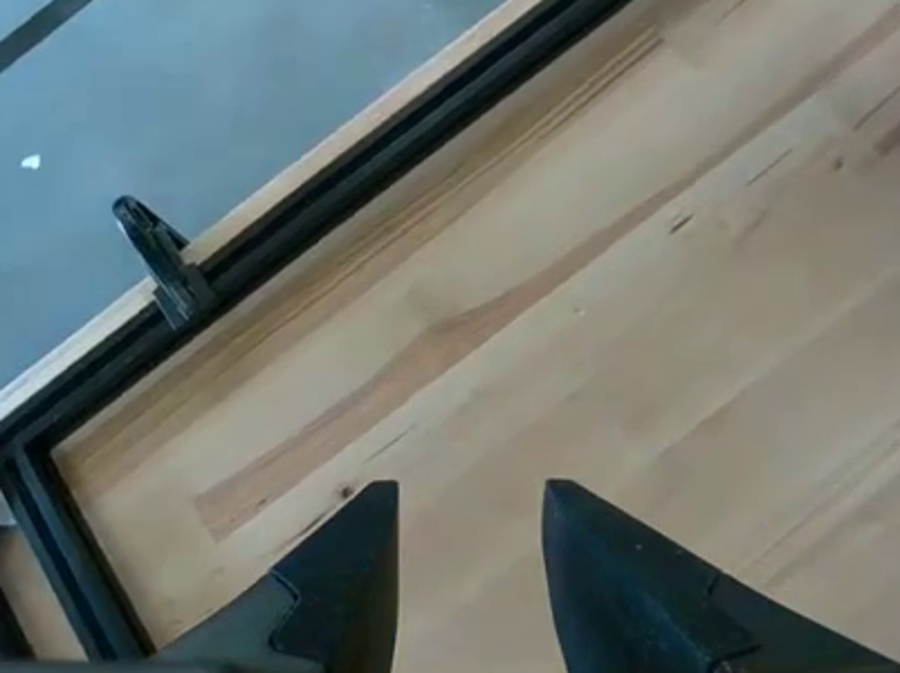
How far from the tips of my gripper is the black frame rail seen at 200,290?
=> 11 inches
